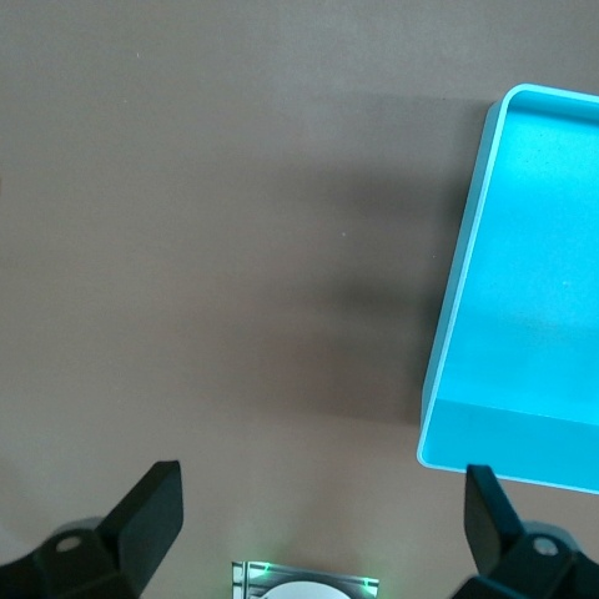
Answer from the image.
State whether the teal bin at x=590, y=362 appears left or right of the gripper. right
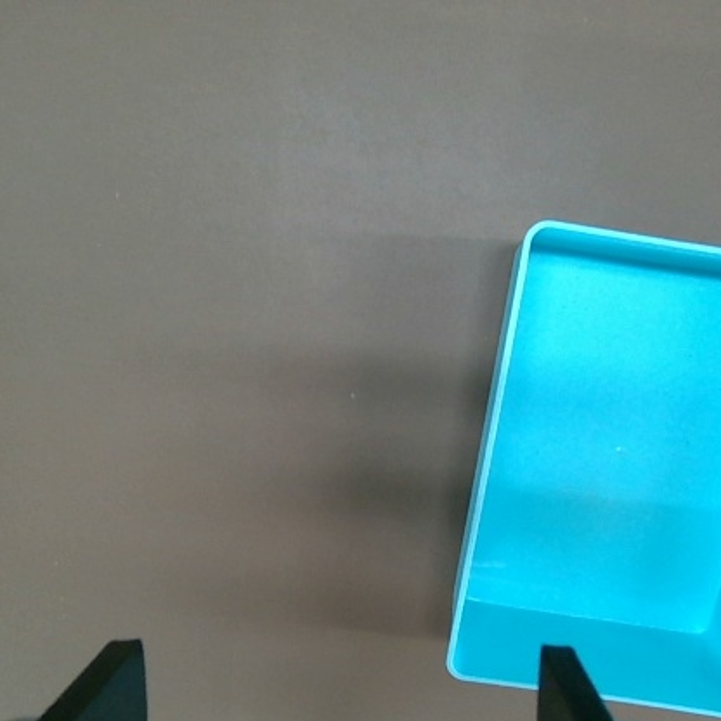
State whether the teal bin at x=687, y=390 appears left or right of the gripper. right
